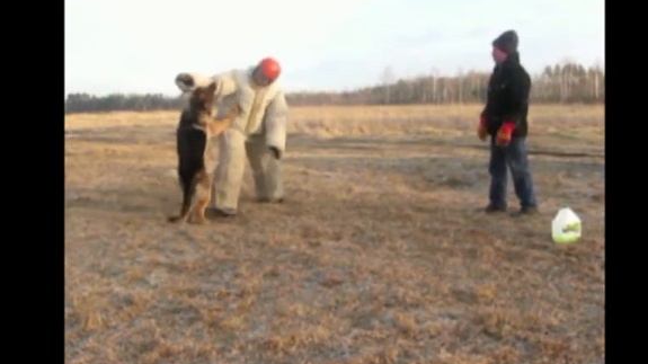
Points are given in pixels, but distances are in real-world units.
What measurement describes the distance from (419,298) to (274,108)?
3168 mm

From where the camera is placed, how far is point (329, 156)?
39.0 ft

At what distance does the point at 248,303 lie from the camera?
14.0 feet

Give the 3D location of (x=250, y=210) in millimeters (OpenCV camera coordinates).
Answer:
(-746, 287, 7076)

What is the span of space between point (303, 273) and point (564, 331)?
1881mm

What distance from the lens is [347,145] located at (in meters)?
13.6

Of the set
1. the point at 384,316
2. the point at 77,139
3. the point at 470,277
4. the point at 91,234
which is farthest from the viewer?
the point at 77,139

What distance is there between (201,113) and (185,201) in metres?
0.86

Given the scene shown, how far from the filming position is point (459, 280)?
471 centimetres

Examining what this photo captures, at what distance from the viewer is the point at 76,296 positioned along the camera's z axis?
4.51m

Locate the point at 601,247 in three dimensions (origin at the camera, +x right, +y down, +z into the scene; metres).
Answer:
(2.16, 0.51, 5.37)

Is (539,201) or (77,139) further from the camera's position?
(77,139)

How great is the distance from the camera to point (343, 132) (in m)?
15.8

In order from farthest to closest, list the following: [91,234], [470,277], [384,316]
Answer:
[91,234] > [470,277] > [384,316]

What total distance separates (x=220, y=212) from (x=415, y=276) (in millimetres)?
2536

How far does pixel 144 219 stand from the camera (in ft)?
22.2

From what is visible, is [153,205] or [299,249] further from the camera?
[153,205]

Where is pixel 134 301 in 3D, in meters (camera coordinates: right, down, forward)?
(-1.19, 0.75, 4.36)

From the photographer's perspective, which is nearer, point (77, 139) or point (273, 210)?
point (273, 210)

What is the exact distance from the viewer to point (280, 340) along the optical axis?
3.66 meters

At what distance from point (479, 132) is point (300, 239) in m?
2.14

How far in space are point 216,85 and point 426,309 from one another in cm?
330

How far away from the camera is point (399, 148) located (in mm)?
12775
